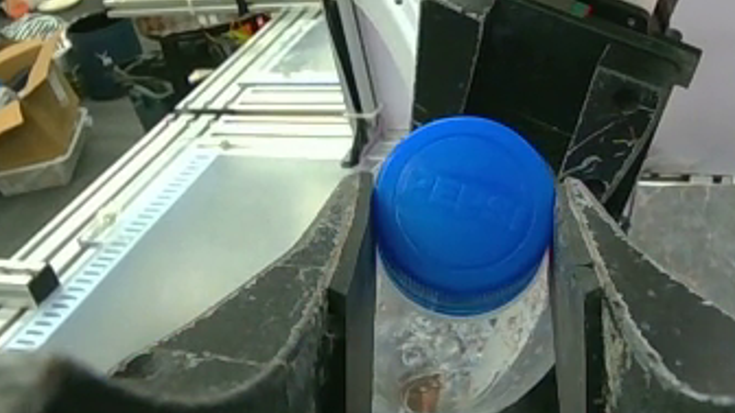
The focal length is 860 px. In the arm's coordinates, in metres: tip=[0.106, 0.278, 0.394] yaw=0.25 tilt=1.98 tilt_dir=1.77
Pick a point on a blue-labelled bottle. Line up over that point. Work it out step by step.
Blue-labelled bottle: pixel (467, 191)
Where the gripper would land: (467, 195)
Gap right in the image ≈ 0.001 m
Gap up in the image ≈ -0.013 m
Image right, in the arm's axes = (cos(yaw), sin(yaw)) = (cos(0.25), sin(0.25)) = (0.969, 0.247)
Image up, in the arm's axes = (-sin(yaw), cos(yaw)) = (-0.247, 0.969)
Move = gap right × image right + gap up × image up = 0.001 × (0.969, 0.247) + (-0.013) × (-0.247, 0.969) = (0.004, -0.012) m
Target = tip + move = (0.106, 0.278) + (0.004, -0.012) = (0.110, 0.266) m
Distance to move = √(0.004² + (-0.012)²) = 0.013 m
Lined up before the move (within 0.02 m)? 0.013 < 0.02, so yes
